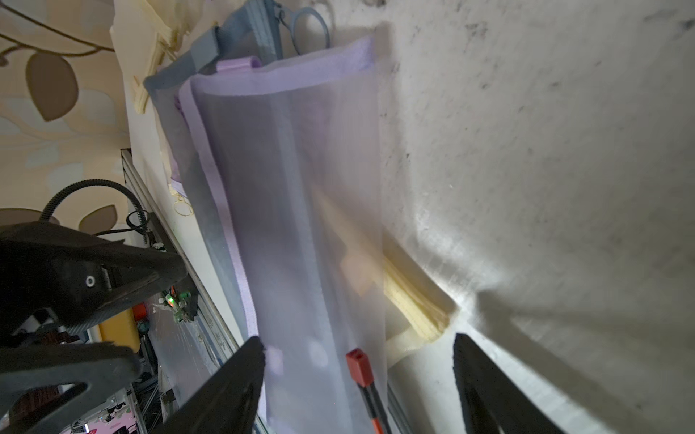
(1) checking depth order, the red plug at x=357, y=360 or pixel x=67, y=100 nearer the camera? Reply in plain English.
Solution: Weighing the red plug at x=357, y=360 against pixel x=67, y=100 for camera distance, the nearer is the red plug at x=357, y=360.
(2) How far back from the lens is pixel x=408, y=114? Reply in plain English.
Solution: Pixel x=408, y=114 lies at roughly 10.1 cm from the camera.
(3) Determine the additional camera distance of pixel x=211, y=284 over pixel x=396, y=371. Reply in plain English.
Solution: The distance from the camera to pixel x=211, y=284 exceeds that to pixel x=396, y=371 by 19.0 cm.
(4) Which is nearer to the camera, would you say: pixel x=410, y=23 or pixel x=558, y=84? Reply in plain English.
Solution: Between pixel x=410, y=23 and pixel x=558, y=84, the one more in the foreground is pixel x=558, y=84.
(5) Tell me if pixel x=514, y=251 is nearer to the camera than 13 cm. (yes/no)
Solution: yes
(6) Estimate the true distance between the red plug at x=357, y=360 and pixel x=558, y=84. Reply in plain English.
Solution: The distance from the red plug at x=357, y=360 to pixel x=558, y=84 is 12.9 cm.
